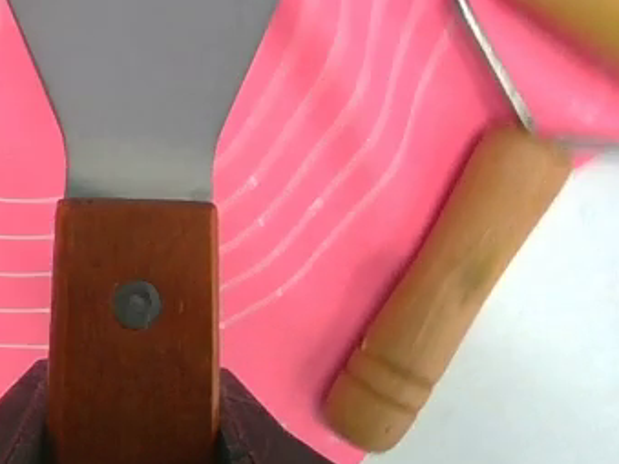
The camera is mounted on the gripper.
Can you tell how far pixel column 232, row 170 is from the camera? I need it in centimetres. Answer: 25.5 centimeters
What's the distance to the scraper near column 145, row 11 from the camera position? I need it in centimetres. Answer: 11.3 centimeters
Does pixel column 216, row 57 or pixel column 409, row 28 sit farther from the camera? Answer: pixel column 409, row 28
